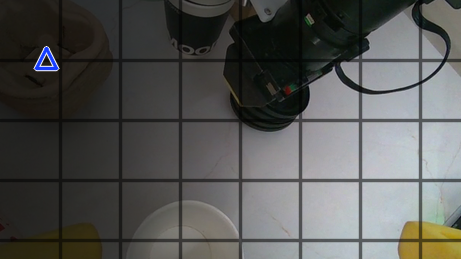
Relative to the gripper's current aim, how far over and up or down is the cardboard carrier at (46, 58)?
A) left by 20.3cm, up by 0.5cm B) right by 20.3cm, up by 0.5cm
A
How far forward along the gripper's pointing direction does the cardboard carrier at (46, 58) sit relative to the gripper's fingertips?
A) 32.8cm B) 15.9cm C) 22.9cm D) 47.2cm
C
